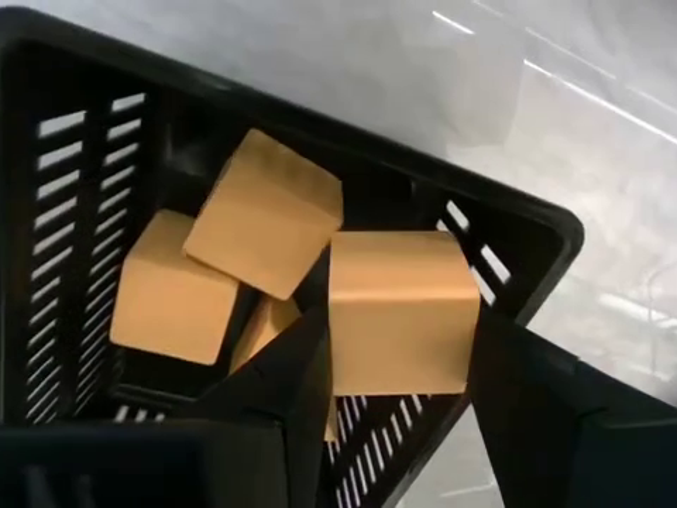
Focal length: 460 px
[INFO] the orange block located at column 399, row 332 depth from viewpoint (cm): 9.0
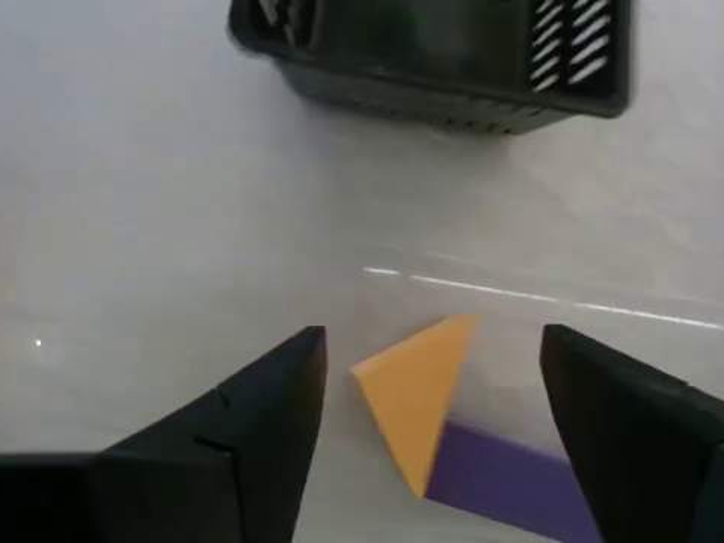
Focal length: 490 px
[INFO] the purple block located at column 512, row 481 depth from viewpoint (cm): 16.6
